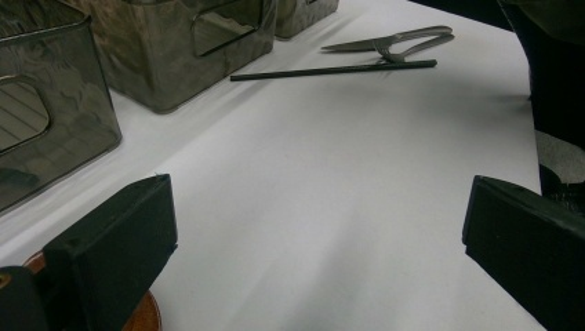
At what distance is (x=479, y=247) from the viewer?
7.9 centimetres

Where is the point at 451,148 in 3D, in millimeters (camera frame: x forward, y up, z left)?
(246, 15, -131)

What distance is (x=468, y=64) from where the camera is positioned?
0.365 meters

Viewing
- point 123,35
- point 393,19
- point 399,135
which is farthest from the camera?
point 393,19

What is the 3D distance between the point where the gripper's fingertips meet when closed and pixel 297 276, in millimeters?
62

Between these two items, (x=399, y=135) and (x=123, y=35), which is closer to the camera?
(x=123, y=35)

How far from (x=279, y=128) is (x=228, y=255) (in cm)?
10.8

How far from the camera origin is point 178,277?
0.141m

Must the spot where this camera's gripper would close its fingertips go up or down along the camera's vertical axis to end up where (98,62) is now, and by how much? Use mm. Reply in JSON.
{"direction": "up", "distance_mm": 61}

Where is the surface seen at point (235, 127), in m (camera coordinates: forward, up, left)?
(0.221, 0.028, 0.042)

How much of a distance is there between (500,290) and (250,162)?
164 mm

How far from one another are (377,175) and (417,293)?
0.081 meters

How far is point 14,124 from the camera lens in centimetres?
18.6

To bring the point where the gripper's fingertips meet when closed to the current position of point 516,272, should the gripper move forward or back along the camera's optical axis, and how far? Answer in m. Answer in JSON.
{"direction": "back", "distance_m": 0.044}

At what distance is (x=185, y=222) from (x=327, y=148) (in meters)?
0.112

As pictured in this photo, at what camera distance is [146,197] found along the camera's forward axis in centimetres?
7.1

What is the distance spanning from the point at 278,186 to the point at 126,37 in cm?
13.2

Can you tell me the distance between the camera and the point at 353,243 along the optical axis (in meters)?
0.170

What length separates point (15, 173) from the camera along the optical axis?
0.144m

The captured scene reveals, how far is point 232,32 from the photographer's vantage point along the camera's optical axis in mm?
319

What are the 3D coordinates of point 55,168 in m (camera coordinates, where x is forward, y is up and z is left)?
(0.161, -0.002, 0.128)

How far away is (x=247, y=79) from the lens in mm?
266

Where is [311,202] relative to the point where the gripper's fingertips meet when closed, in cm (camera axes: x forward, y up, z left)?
(7.2, -1.5, -0.2)

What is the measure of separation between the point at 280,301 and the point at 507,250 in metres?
0.101

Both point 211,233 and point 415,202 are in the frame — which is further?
point 415,202

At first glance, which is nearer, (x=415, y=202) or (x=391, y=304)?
(x=391, y=304)

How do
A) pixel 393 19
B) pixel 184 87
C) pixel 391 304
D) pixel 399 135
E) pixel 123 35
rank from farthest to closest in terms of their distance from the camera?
pixel 393 19
pixel 399 135
pixel 184 87
pixel 123 35
pixel 391 304
